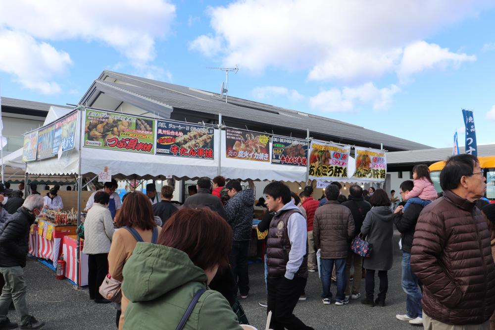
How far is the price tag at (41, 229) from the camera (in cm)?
829.3
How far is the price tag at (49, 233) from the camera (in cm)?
757.0
